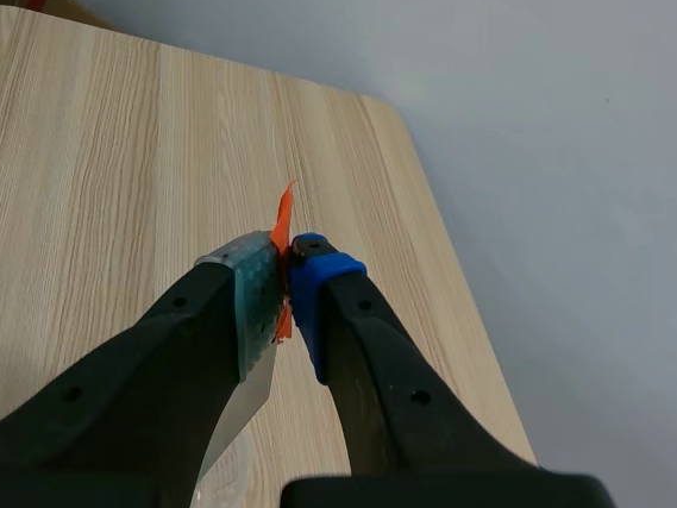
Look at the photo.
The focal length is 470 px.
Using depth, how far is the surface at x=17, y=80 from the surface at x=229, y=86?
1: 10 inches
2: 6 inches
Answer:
1
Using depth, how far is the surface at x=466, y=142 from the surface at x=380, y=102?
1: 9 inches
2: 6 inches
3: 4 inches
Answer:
2
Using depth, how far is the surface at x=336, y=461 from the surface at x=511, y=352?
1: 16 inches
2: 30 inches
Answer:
2
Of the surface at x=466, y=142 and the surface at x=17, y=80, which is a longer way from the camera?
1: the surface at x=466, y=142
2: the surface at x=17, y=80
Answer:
1
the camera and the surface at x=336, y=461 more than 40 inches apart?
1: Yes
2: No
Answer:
2
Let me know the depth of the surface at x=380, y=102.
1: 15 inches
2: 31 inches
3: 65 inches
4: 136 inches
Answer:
2
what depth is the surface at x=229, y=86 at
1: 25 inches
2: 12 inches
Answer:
1
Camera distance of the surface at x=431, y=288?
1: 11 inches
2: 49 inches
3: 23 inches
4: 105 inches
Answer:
3
